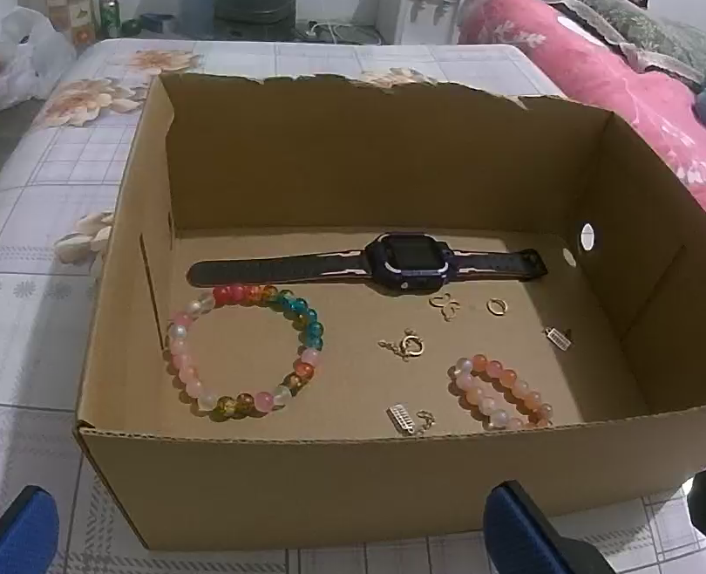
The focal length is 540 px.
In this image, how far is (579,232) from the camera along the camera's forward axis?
1.226 ft

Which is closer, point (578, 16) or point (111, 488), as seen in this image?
point (111, 488)

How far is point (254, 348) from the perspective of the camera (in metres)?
0.278

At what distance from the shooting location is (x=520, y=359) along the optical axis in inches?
11.88

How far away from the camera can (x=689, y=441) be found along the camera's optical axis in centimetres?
18.6

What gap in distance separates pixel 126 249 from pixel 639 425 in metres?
0.189

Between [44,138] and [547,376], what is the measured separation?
0.440 metres

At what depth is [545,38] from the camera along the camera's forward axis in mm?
675

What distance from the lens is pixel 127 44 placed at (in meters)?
0.577

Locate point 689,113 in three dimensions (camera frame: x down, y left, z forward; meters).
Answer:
(-0.257, -0.490, 0.631)

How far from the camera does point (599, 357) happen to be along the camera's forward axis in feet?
1.030

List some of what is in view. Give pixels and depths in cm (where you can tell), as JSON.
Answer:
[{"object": "large multicoloured bead bracelet", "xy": [244, 350]}, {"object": "small pink bead bracelet", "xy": [499, 389]}, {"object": "watch", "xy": [398, 256], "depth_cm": 32.4}, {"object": "open cardboard box", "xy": [354, 487], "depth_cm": 15.7}]

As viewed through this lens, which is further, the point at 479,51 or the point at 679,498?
the point at 479,51

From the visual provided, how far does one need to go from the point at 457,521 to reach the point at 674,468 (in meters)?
0.114

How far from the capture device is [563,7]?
78.4 centimetres

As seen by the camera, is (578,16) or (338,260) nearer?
(338,260)

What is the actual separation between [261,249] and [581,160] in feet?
0.753

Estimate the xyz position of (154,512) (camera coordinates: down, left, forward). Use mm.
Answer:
(75, 65, 159)
